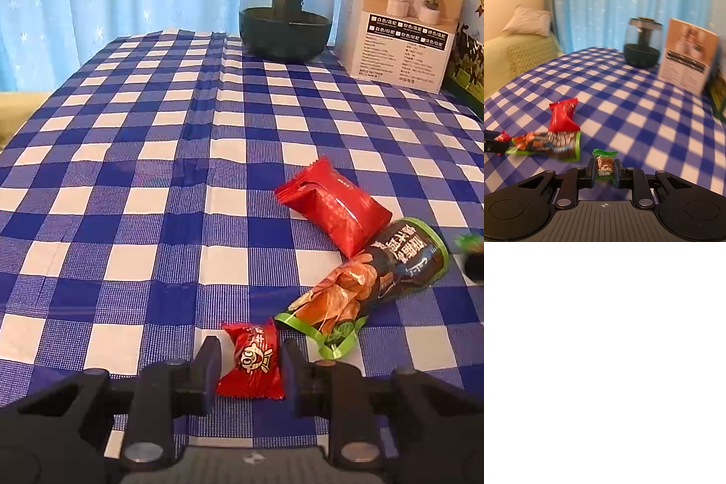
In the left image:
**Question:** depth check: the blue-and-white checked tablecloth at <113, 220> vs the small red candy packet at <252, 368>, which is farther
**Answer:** The blue-and-white checked tablecloth

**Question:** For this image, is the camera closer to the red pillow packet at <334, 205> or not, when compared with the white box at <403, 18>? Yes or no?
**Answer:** Yes

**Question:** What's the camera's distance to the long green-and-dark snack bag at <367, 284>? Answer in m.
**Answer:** About 0.175 m

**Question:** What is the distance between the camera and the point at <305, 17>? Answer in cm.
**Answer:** About 42.4 cm

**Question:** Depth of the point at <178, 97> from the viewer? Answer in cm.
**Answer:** About 34.9 cm

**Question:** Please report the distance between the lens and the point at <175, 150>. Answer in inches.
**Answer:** About 11.0 in

